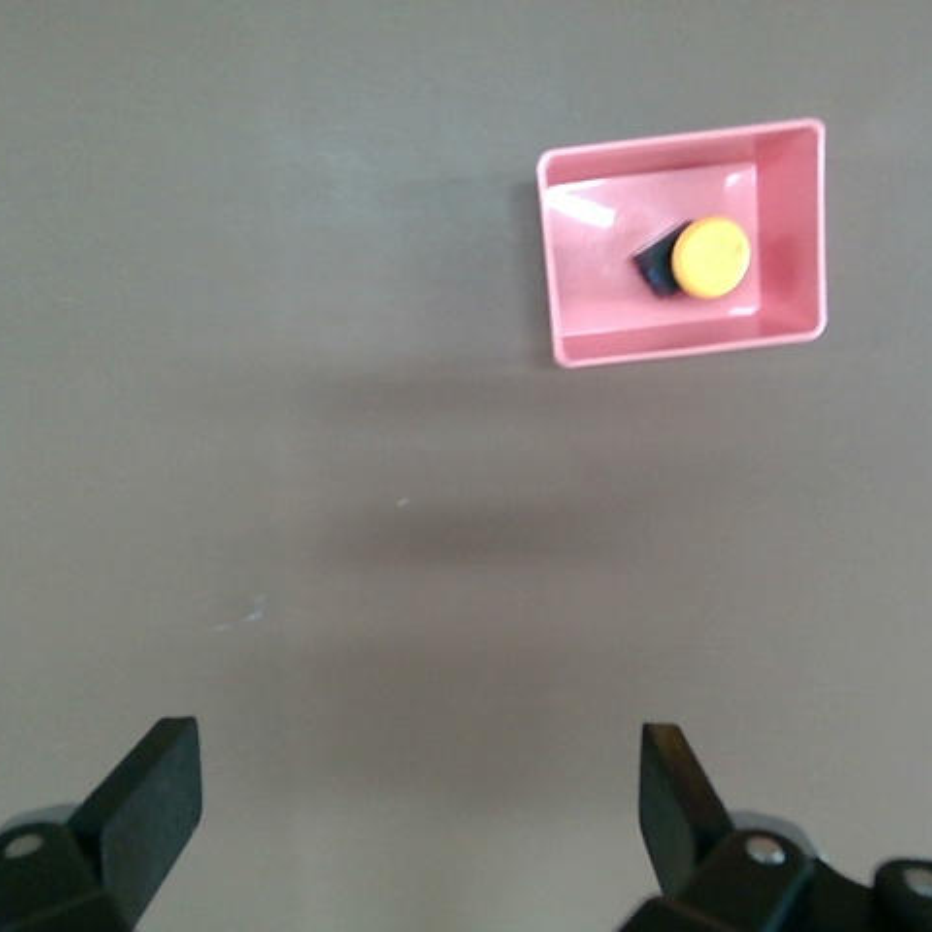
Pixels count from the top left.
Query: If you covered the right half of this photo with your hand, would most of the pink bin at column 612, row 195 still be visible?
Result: No.
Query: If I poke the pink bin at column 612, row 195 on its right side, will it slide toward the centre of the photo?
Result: Yes.
